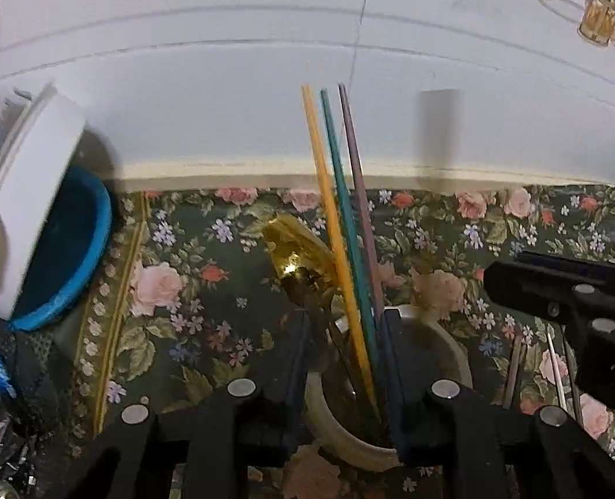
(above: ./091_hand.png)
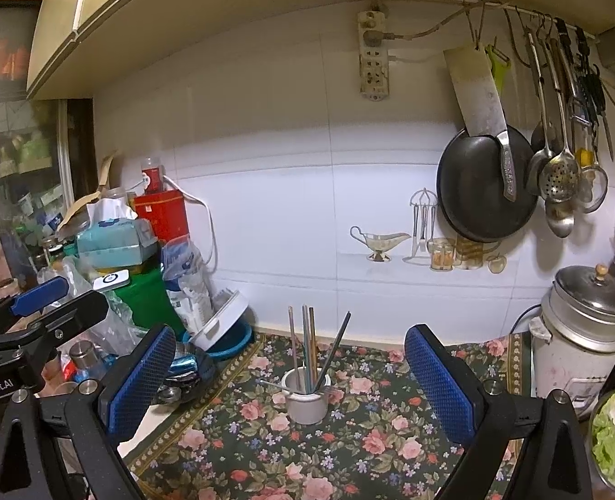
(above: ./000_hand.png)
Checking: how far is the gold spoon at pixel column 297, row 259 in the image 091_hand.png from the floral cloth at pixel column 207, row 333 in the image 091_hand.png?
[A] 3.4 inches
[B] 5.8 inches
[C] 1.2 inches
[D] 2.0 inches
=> B
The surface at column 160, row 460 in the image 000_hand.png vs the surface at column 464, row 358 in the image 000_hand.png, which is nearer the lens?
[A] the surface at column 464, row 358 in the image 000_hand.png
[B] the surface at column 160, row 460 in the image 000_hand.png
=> B
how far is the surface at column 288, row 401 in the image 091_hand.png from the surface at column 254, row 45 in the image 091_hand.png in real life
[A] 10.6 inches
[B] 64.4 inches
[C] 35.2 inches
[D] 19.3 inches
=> A
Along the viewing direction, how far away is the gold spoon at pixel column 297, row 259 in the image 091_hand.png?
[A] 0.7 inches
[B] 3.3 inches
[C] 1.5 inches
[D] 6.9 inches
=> D
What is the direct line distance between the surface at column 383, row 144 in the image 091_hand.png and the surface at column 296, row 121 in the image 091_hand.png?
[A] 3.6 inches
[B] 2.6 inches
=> A
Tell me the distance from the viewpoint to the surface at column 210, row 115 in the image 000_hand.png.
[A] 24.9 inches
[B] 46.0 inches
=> A
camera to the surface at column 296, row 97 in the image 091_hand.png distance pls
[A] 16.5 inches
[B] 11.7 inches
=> B
